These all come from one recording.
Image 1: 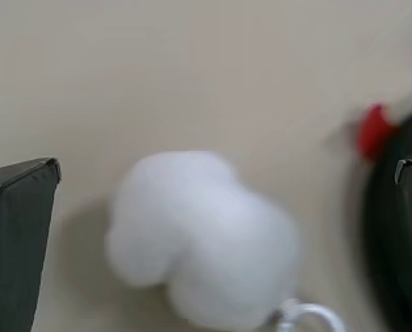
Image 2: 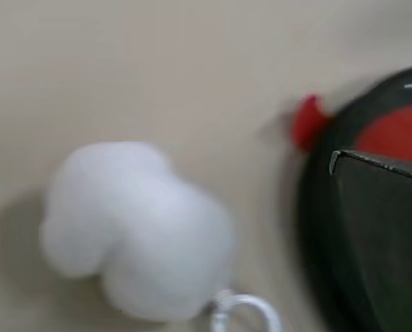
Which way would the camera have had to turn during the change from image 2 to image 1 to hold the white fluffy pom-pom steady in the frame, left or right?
Right.
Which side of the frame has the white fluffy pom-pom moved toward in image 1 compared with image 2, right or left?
Right.
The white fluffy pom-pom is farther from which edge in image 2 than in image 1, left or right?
Right.
